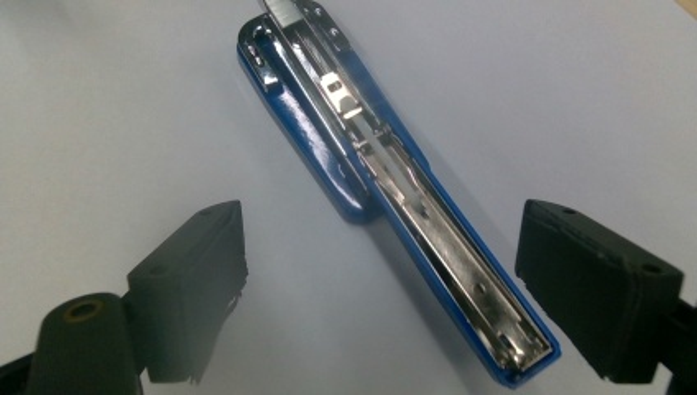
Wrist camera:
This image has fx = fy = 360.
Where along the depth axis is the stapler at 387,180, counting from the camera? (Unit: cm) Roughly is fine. 15 cm
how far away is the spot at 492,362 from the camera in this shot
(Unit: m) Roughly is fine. 0.12 m
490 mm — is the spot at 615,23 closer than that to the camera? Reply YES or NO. YES
